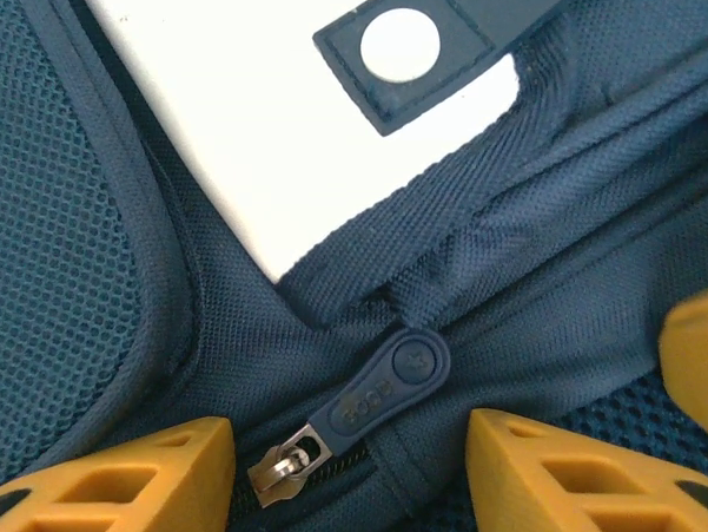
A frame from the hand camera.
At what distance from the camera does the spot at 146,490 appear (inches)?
2.5 in.
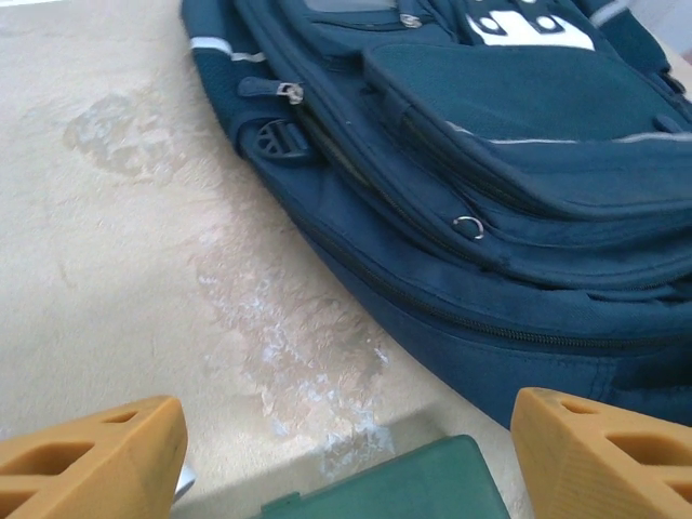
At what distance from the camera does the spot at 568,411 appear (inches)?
3.1 in.
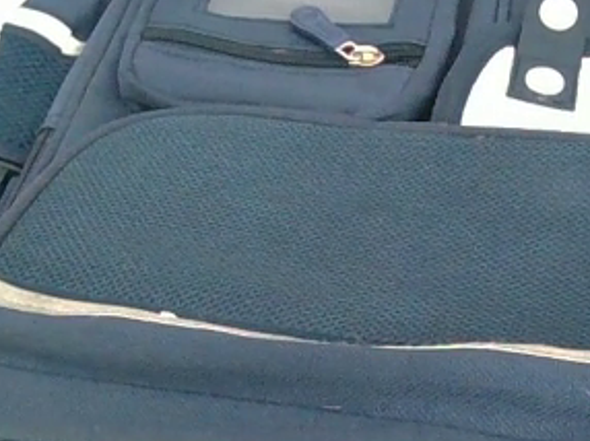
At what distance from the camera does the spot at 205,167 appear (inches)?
8.2 in.
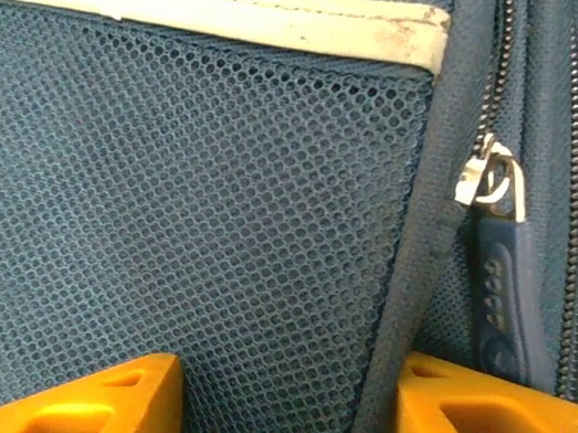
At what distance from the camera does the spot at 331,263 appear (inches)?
3.1 in.
